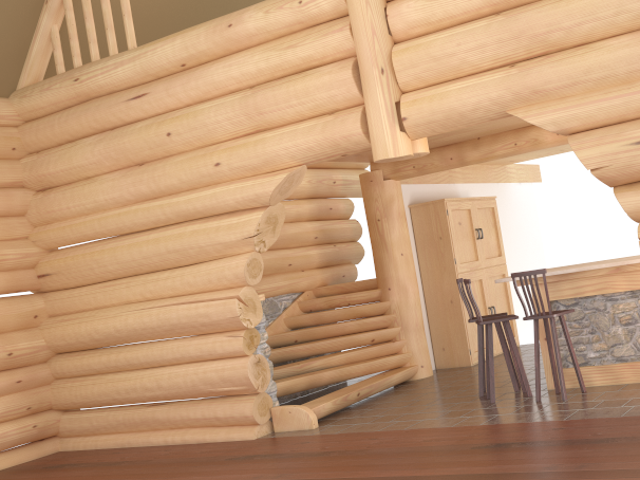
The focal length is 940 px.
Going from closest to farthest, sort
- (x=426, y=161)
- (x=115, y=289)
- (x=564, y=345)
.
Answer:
(x=564, y=345)
(x=115, y=289)
(x=426, y=161)

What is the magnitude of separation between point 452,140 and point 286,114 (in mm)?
3010

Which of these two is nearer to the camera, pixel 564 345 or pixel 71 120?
pixel 564 345

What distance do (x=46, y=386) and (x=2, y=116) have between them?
131 inches

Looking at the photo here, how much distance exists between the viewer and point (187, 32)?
10289 mm

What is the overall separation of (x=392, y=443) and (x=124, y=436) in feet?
13.2

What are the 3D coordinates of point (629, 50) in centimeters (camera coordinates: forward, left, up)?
(757, -255, 156)

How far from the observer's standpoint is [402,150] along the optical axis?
8839 mm

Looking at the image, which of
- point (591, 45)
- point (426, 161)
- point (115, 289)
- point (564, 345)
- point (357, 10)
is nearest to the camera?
point (591, 45)

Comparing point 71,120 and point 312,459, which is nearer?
point 312,459

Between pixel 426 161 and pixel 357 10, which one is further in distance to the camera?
pixel 426 161

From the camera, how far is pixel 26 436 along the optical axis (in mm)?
11349

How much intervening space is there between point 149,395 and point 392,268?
378cm

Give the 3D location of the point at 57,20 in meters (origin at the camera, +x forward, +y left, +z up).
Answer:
(11.66, 3.16, 2.65)

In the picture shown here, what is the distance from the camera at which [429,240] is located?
527 inches

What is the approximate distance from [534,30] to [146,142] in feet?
15.3

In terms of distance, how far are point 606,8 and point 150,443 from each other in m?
6.81

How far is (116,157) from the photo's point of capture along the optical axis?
1096cm

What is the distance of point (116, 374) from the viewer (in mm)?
11232

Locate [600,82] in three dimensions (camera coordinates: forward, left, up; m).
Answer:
(7.78, -2.36, 1.32)

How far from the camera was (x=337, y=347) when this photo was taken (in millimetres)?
12362

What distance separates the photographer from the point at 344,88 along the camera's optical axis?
30.1 ft

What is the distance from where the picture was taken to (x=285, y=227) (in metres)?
13.1
